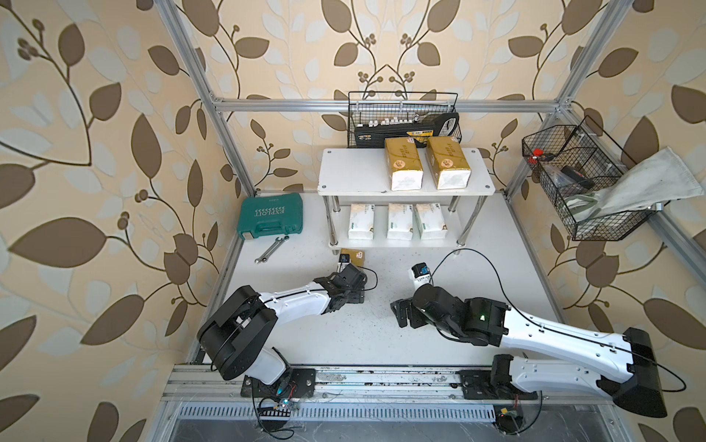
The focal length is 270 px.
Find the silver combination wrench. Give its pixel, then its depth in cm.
(263, 259), 101.1 cm
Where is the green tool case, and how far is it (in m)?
(281, 214), 1.088 m
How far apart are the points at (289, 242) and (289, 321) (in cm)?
56.4
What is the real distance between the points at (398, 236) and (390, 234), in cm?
3.0
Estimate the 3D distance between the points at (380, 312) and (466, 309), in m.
0.396
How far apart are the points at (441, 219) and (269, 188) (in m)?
0.795
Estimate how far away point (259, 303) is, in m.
0.489
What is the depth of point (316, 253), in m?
1.038
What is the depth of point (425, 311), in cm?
54.7
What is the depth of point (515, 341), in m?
0.478
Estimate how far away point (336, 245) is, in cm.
97.5
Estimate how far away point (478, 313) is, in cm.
52.0
